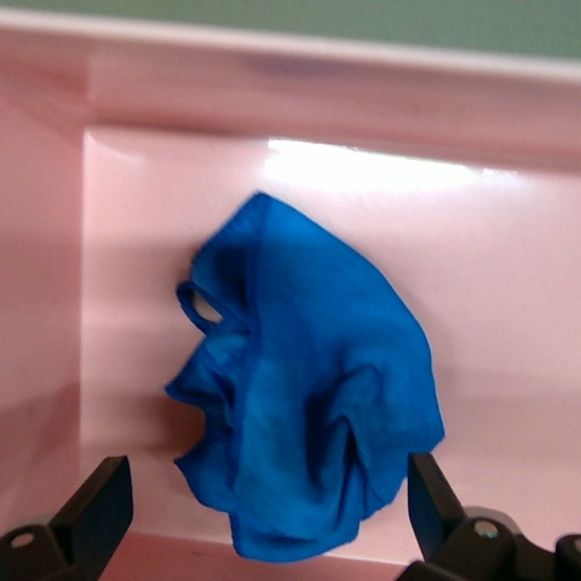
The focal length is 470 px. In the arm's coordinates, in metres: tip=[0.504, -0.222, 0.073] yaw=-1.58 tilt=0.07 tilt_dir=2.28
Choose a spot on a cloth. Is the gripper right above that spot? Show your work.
Cloth: at (310, 380)
Spot straight below the gripper: (277, 423)
Error right in the image ≈ 0.013 m
Error up in the image ≈ 0.013 m
Image right, in the arm's axes = (cos(yaw), sin(yaw)) = (cos(-1.58), sin(-1.58)) = (-0.009, -1.000)
Image up, in the arm's axes = (-sin(yaw), cos(yaw)) = (1.000, -0.009)
Move = error right × image right + error up × image up = 0.013 × (-0.009, -1.000) + 0.013 × (1.000, -0.009) = (0.013, -0.013) m
Goal = tip + move = (0.504, -0.222) + (0.013, -0.013) = (0.517, -0.235) m
Length of the move = √(0.013² + (-0.013)²) = 0.018 m
Lined up (within 0.02 m)? 0.018 < 0.02, so yes
